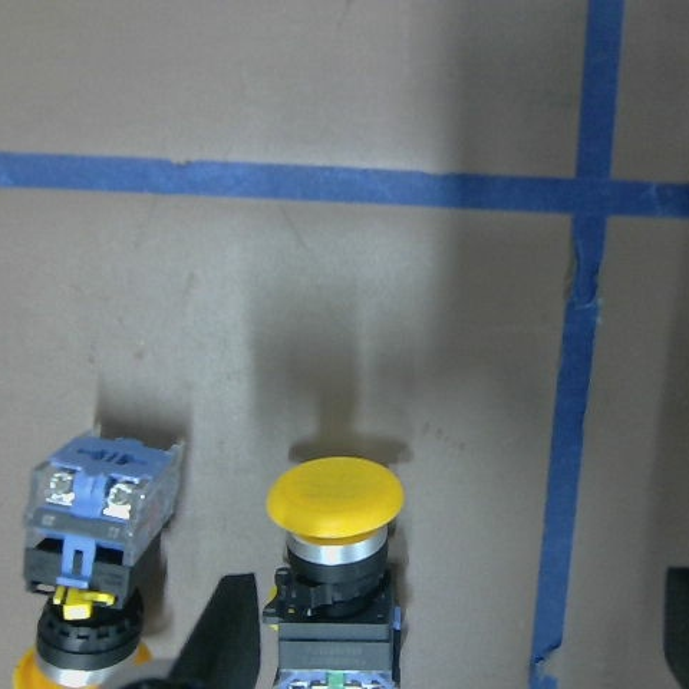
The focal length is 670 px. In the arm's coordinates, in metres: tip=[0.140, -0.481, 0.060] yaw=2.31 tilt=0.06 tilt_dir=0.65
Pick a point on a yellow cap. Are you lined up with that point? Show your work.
Yellow cap: at (332, 495)
Where the gripper would land: (445, 497)
Offset right in the picture ≈ -0.033 m
Offset up in the picture ≈ 0.011 m
Picture right, in the arm's axes = (cos(yaw), sin(yaw)) = (cos(2.31), sin(2.31)) = (-0.674, 0.739)
Picture up, in the arm's axes = (-sin(yaw), cos(yaw)) = (-0.739, -0.674)
Move = offset right · picture right + offset up · picture up = -0.033 · (-0.674, 0.739) + 0.011 · (-0.739, -0.674) = (0.014, -0.032) m
Goal = tip + move = (0.140, -0.481) + (0.014, -0.032) = (0.154, -0.513) m
Distance to move = √(0.014² + (-0.032)²) = 0.035 m
Lined up (within 0.02 m)? 0.035 ≥ 0.02, so no
